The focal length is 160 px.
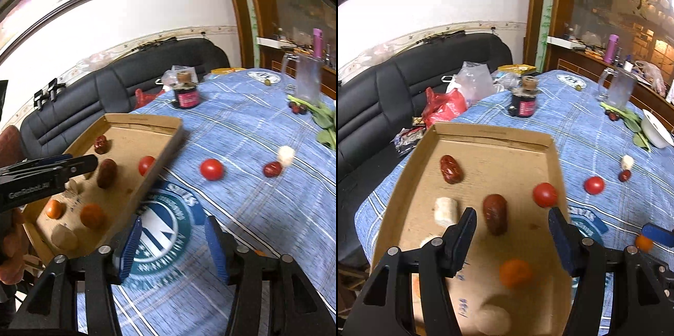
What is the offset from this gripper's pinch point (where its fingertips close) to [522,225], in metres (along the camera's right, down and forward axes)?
(0.016, 0.036, 0.057)

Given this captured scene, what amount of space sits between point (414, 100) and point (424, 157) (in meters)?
0.800

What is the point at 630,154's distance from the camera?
0.293m

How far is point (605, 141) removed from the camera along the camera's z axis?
0.309 metres

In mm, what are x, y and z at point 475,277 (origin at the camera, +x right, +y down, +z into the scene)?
(-35, 119, 141)

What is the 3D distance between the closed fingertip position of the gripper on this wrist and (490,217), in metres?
0.047

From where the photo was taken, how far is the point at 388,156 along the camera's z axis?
0.704 m

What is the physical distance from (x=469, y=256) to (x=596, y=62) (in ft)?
3.848

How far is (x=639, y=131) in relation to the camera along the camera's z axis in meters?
0.338

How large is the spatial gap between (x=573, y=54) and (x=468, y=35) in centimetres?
78.1

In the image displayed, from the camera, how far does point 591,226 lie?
0.193 m

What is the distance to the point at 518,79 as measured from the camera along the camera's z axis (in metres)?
0.940

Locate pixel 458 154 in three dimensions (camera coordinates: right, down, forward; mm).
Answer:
(-78, -22, 251)

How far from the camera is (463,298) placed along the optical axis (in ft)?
0.403

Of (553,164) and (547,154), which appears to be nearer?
(553,164)

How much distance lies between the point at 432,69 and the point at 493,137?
2.915ft

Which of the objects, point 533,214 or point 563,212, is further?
point 533,214

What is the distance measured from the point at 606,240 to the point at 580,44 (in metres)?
1.262

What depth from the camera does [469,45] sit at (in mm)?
861

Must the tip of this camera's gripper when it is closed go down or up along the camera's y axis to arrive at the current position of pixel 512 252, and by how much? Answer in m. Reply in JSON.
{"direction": "down", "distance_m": 0.061}

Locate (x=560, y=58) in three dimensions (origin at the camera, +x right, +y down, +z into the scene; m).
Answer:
(0.409, -0.853, 0.975)

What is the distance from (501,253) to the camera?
0.532 feet

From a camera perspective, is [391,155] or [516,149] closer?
[516,149]

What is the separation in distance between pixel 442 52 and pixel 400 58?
0.282 meters

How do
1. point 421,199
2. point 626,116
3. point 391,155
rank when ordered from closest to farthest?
point 421,199 < point 626,116 < point 391,155

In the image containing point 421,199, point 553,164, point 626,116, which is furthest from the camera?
point 626,116

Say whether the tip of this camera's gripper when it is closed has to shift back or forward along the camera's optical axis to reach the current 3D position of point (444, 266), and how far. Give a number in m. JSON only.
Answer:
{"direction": "back", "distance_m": 0.068}
